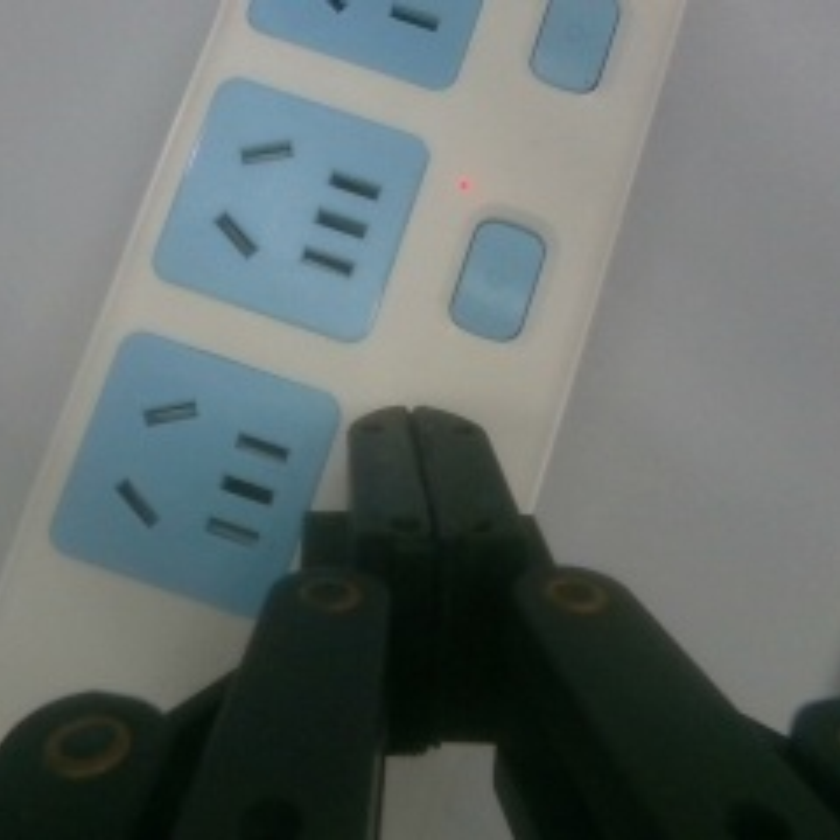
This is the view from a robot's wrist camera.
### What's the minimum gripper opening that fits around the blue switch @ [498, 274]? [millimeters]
11 mm.

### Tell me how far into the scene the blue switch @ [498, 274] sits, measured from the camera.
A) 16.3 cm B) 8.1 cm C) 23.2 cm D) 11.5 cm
D

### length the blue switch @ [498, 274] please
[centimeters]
1.8 cm.

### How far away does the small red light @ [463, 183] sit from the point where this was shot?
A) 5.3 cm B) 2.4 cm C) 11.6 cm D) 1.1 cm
C

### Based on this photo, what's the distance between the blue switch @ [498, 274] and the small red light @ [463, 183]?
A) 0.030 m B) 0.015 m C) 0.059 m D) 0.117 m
B

